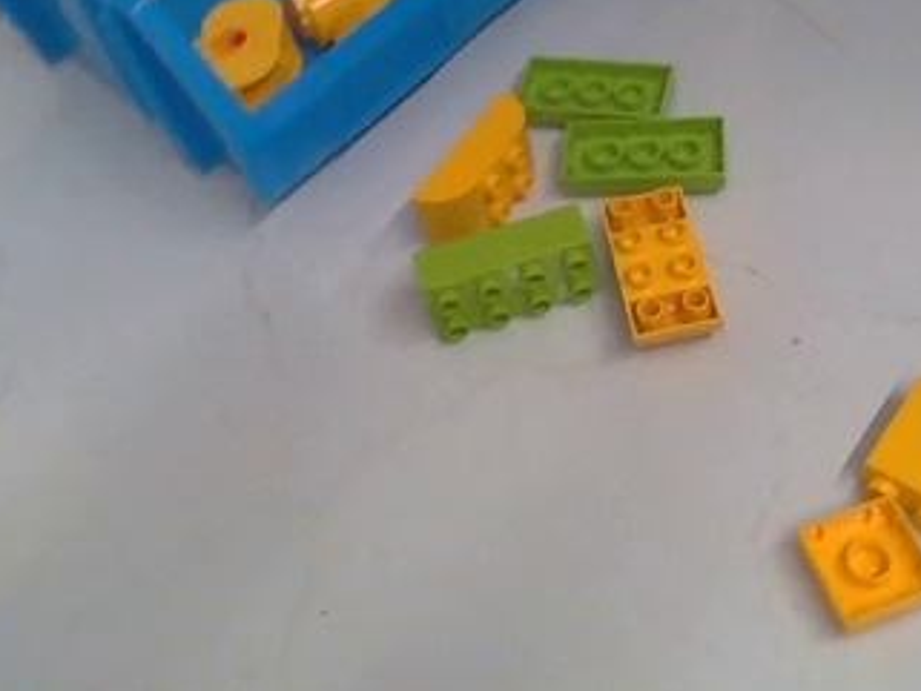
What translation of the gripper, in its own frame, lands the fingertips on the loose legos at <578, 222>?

In the end effector's own frame, reaching the loose legos at <578, 222> takes a move of 3.2 cm to the right, 10.6 cm down and 29.9 cm forward.

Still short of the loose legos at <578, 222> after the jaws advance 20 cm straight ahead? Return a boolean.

true

